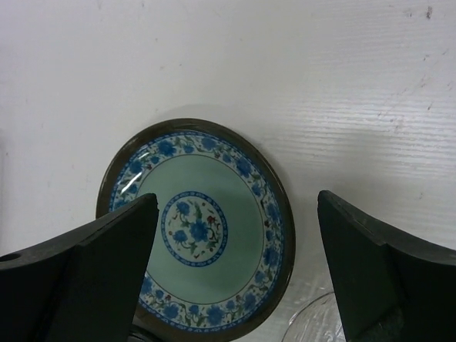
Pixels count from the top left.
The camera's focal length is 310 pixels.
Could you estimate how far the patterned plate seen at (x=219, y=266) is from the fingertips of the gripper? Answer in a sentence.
The patterned plate seen at (x=219, y=266) is located 8.3 cm from the end effector's fingertips.

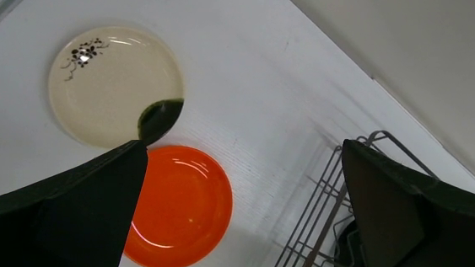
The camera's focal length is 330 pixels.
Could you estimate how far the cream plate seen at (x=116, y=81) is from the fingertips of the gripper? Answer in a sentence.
The cream plate seen at (x=116, y=81) is located 30.6 cm from the end effector's fingertips.

